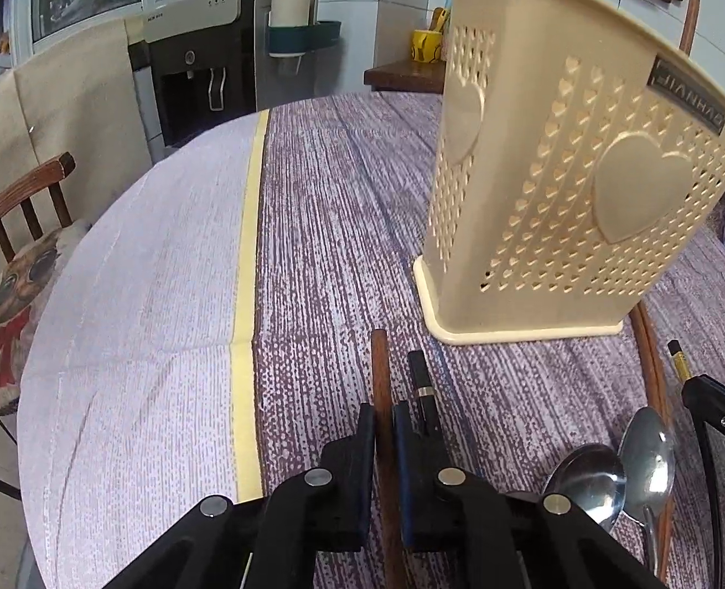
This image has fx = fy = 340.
Q1. Let me know the depth of point <621, 392>. No need to be exact. Reply in plain English.
A1. It's 14 centimetres away.

Q2. How much more remote from the camera is point <221, 274> than point <207, 392>? No need to be exact. Reply in plain English.
A2. 5 centimetres.

Q3. If you measured straight from point <621, 392> to point <207, 392> with a ruler, what would you get? No need to be exact. Reply in plain English.
A3. About 21 centimetres.

